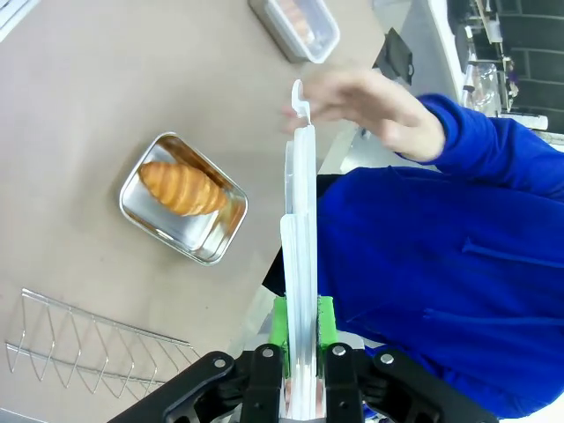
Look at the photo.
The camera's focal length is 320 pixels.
distance camera to the spot at pixel (36, 85): 29 centimeters.
the open steel container at (187, 231) → the golden roll at (181, 187) length: 9 centimeters.
estimated depth of the golden roll at (181, 187): 42 centimeters.
the spot at pixel (77, 321) camera depth: 37 centimeters.
shallower of the open steel container at (187, 231) and the spot at pixel (24, 189): The spot at pixel (24, 189).
the spot at pixel (370, 311) or the spot at pixel (85, 81) in front: The spot at pixel (85, 81).
dist the spot at pixel (85, 81) to the spot at pixel (77, 321): 32 centimeters.
real distance the spot at pixel (370, 311) to the spot at pixel (129, 136): 47 centimeters.
